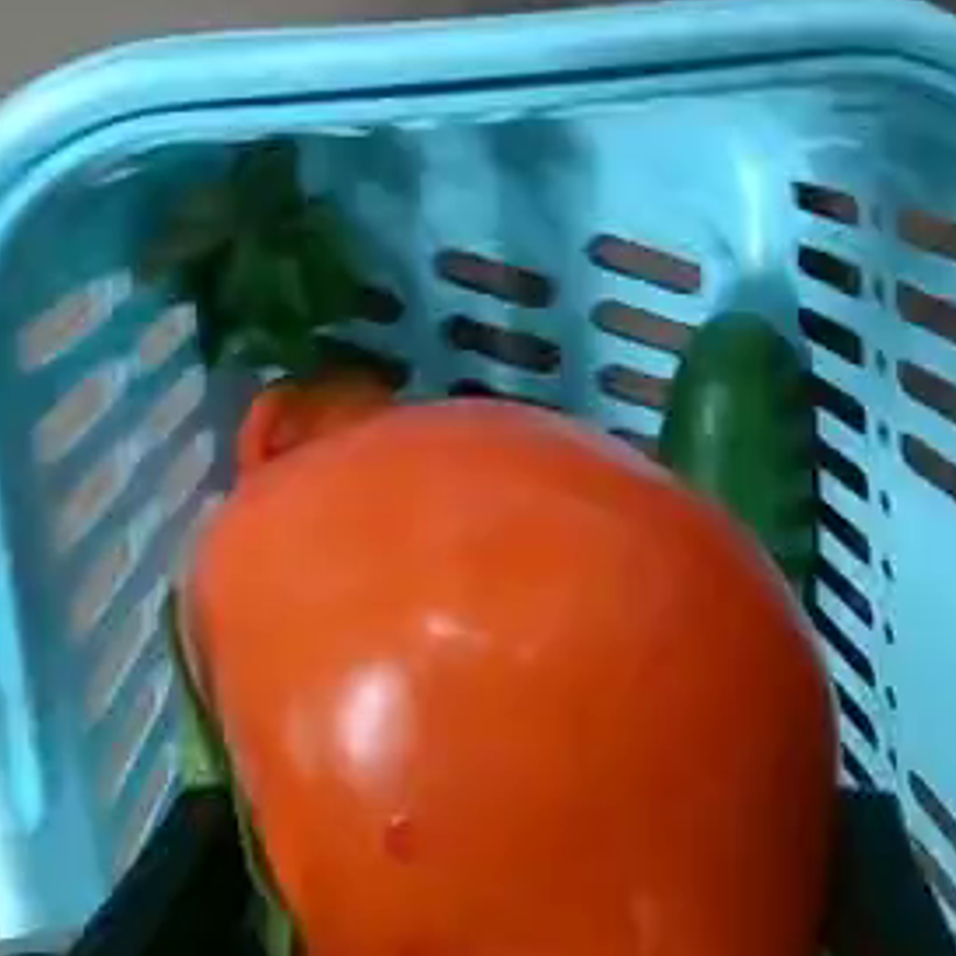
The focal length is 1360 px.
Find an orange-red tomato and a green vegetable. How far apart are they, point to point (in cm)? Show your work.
Orange-red tomato: pixel (516, 789), depth ≈ 12.4 cm
Green vegetable: pixel (730, 428), depth ≈ 34.3 cm
Difference in the image plane ≈ 4.3 cm
Depth difference = 34.3 - 12.4 = 21.9 cm
Straight-line distance = √(difference in the image plane² + depth difference²) = √(4.3² + 21.9²) = 22.3 cm
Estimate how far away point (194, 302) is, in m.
0.331
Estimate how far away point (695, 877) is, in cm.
12.9
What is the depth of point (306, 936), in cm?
12.8
